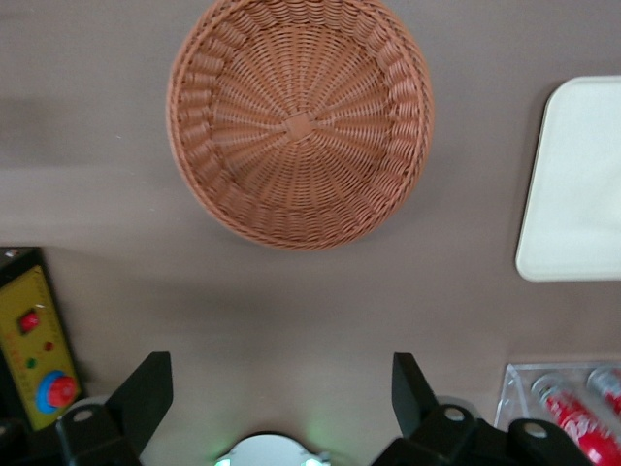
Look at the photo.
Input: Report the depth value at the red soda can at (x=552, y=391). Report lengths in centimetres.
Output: 57.7
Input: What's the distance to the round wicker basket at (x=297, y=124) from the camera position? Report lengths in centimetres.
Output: 46.0
